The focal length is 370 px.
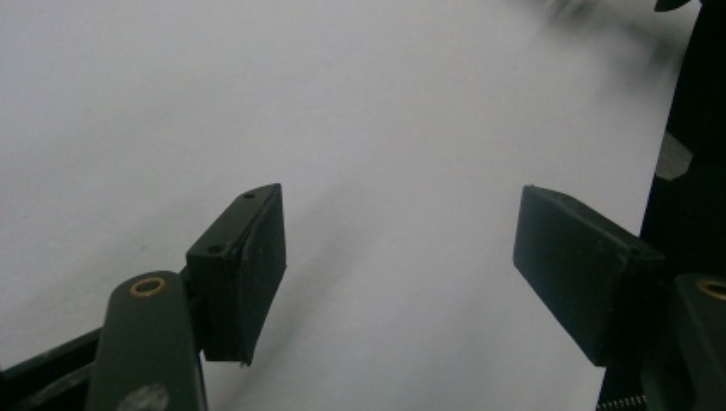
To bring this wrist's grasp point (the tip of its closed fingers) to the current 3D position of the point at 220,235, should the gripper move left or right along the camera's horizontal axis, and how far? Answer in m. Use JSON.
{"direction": "left", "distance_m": 0.039}

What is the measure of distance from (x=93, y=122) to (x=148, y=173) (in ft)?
0.107

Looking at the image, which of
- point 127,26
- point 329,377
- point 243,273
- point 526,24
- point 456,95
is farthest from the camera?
point 526,24

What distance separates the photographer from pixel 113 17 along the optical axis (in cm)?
17.7

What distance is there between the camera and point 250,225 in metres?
0.080

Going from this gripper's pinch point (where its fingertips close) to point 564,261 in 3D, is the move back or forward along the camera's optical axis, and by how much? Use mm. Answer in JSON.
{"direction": "back", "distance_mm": 26}

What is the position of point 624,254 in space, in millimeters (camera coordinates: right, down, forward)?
(49, 9, 70)

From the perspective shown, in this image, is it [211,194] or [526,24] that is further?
[526,24]

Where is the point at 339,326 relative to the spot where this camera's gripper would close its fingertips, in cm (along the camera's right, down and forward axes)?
(-1.9, 4.6, 3.6)

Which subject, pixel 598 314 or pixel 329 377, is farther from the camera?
pixel 329 377

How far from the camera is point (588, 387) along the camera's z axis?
16.8 centimetres

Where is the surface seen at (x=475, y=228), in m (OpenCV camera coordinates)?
(0.057, 0.012, 0.188)

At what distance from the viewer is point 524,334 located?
6.71 inches

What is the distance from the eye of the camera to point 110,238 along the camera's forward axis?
0.445ft

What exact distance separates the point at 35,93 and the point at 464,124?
20.6cm

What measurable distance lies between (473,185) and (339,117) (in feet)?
0.262

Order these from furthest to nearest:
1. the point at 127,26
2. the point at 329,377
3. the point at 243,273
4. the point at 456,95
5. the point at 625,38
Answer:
the point at 625,38
the point at 456,95
the point at 127,26
the point at 329,377
the point at 243,273

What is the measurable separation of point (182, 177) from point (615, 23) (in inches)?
15.22

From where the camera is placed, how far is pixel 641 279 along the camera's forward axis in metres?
0.069

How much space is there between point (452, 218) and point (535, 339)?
0.221ft

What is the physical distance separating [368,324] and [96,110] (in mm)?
145

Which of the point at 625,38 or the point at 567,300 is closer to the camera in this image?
the point at 567,300

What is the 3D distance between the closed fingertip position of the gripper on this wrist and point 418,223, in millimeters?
70

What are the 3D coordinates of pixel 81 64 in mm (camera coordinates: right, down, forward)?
(-124, -62, 162)

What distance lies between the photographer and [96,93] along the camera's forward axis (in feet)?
0.520

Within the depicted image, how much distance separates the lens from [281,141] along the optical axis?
6.94 inches

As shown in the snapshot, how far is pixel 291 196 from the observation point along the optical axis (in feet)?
0.543
